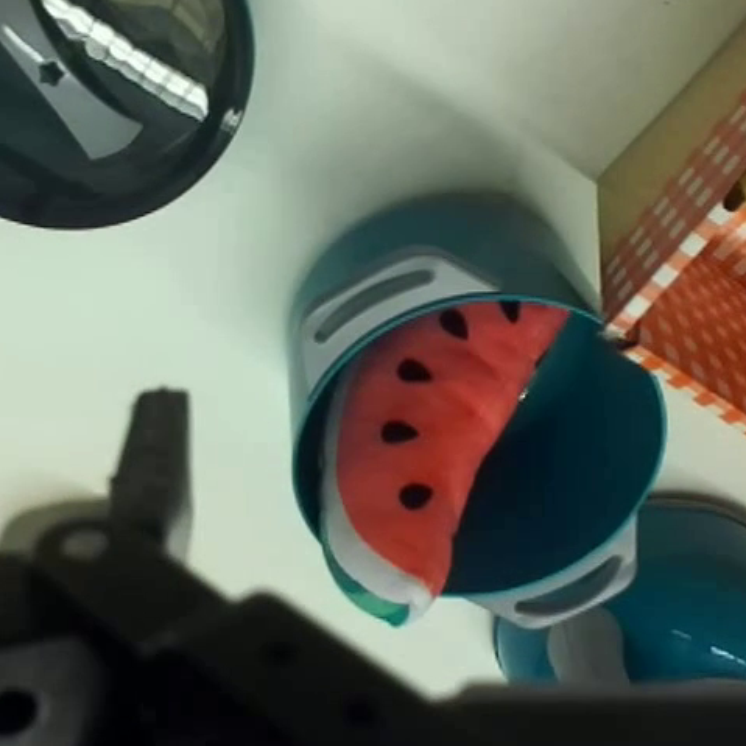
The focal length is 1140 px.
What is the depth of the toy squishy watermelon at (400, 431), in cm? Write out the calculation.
True size: about 4.7 cm
Opposite edges: (332, 400), (479, 467)
Apparent size = sqrt((479 - 332)^2 + (467 - 400)^2) = 162 px
Depth = focal length * true size / apparent size = 1140 * 4.7 / 162 = 33.1 cm
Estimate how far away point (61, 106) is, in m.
0.33
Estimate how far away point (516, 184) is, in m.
0.39
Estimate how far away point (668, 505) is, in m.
0.46
